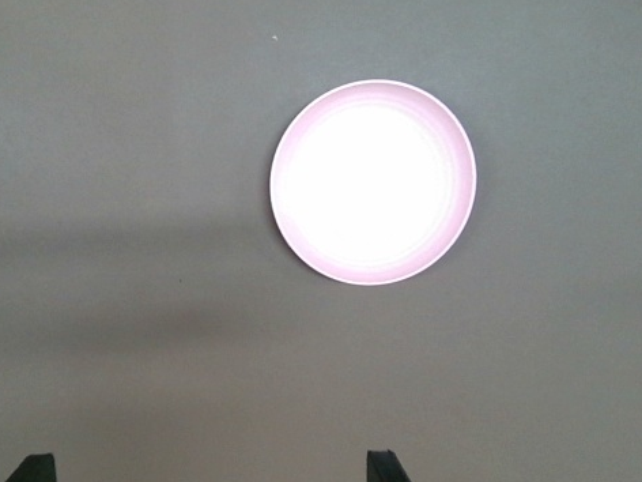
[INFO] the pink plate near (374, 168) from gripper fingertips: 0.411 metres.
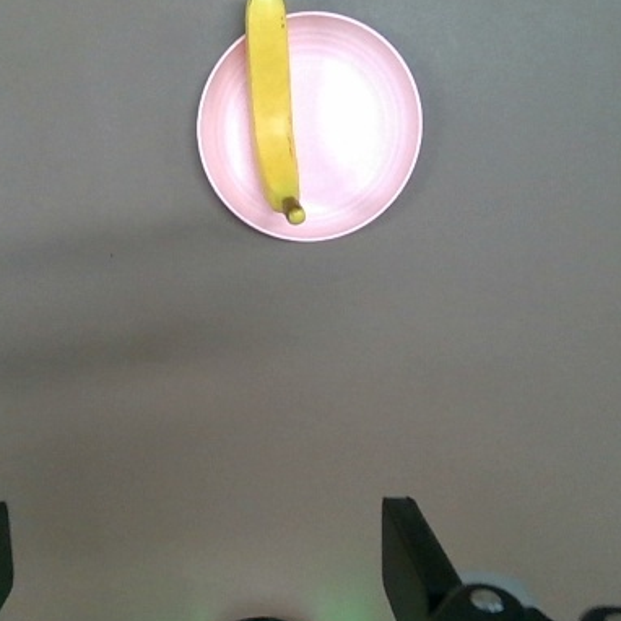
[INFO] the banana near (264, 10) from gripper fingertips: 0.424 metres.
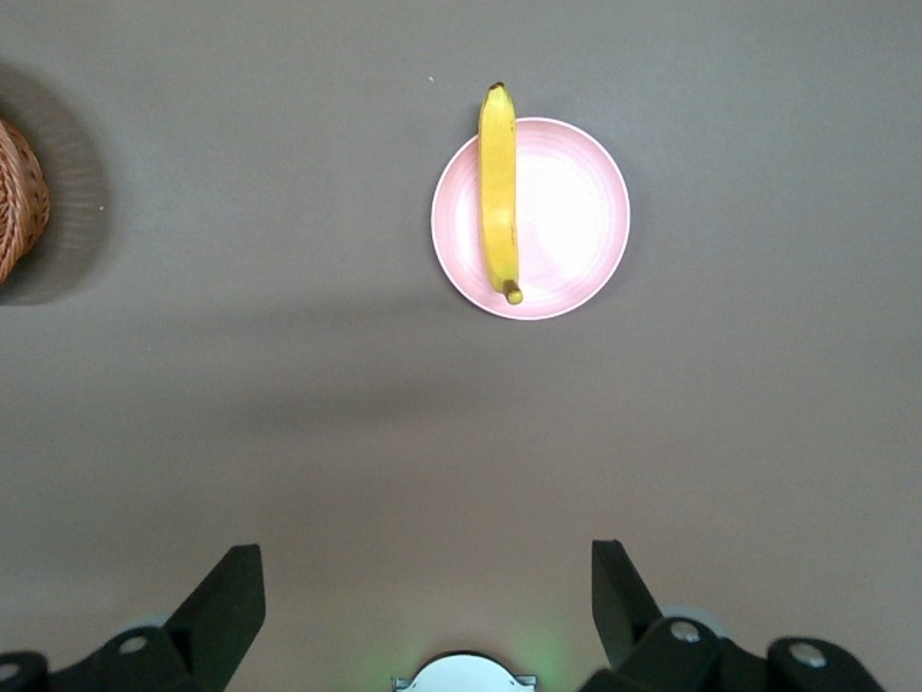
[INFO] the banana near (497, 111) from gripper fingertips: 0.425 metres.
